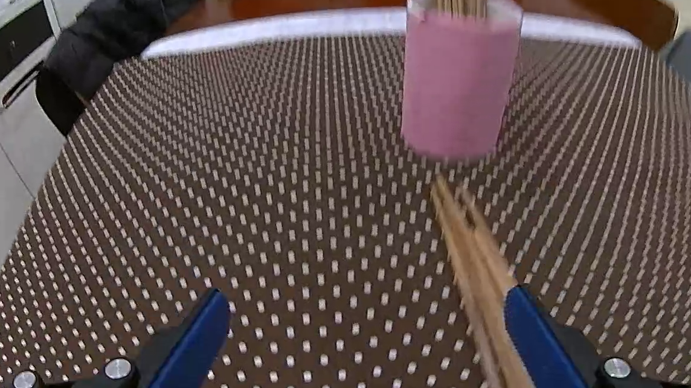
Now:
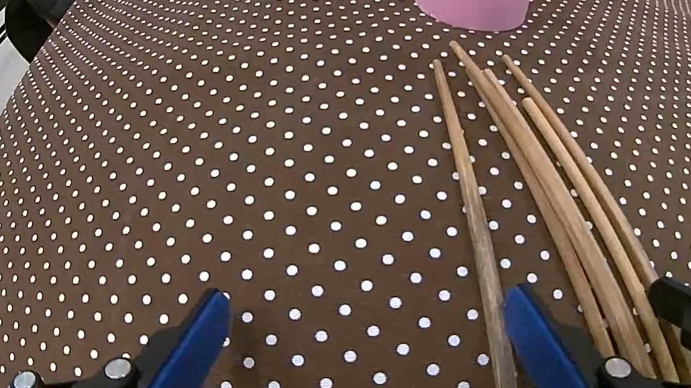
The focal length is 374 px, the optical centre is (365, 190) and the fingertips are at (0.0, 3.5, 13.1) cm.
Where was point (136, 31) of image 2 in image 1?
[161, 132]
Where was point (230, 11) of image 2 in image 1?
[244, 124]
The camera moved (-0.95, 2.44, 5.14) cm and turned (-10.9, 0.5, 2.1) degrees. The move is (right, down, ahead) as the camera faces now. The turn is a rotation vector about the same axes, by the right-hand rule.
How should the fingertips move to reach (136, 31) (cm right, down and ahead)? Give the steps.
Match in image 1: (161, 132)
Lens distortion: too large to triangulate
Depth by eye ≈ 23.6 cm
Right of the camera ≈ -18.2 cm
Down from the camera ≈ -12.7 cm
From the fingertips = (right, down, depth) - fingertips = (-18.2, -12.7, 23.6) - (0.0, 3.5, 13.1) = (-18.2, -16.2, 10.5) cm
Would closing now pinch that exact spot? no
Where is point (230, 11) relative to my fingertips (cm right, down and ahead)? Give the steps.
Match in image 1: (244, 124)
Lens distortion: too large to triangulate
Depth by eye ≈ 23.8 cm
Right of the camera ≈ -9.9 cm
Down from the camera ≈ -13.1 cm
From the fingertips = (right, down, depth) - fingertips = (-9.9, -13.1, 23.8) - (0.0, 3.5, 13.1) = (-9.9, -16.6, 10.7) cm
Would closing now pinch that exact spot? no
